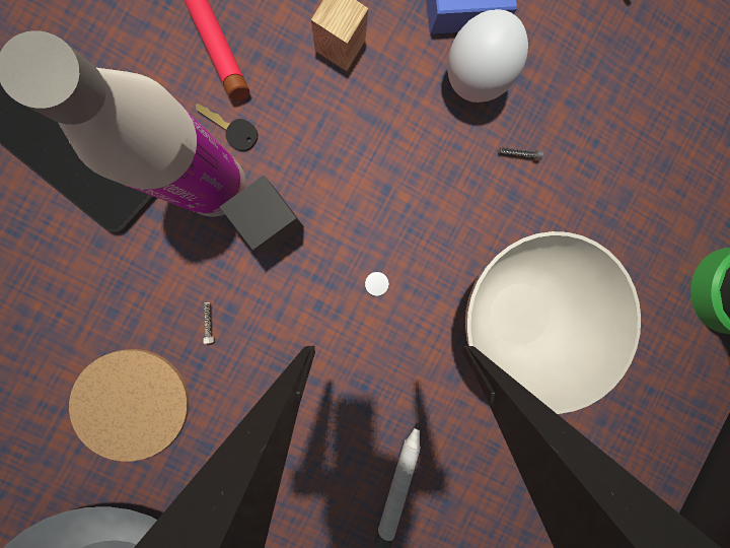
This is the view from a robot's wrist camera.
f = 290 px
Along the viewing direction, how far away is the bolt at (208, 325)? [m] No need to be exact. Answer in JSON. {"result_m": 0.26}
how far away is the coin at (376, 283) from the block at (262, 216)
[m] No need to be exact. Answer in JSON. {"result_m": 0.12}
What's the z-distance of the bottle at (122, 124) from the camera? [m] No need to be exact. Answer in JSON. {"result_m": 0.14}
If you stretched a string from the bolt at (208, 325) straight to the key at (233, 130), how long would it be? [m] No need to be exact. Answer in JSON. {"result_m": 0.18}
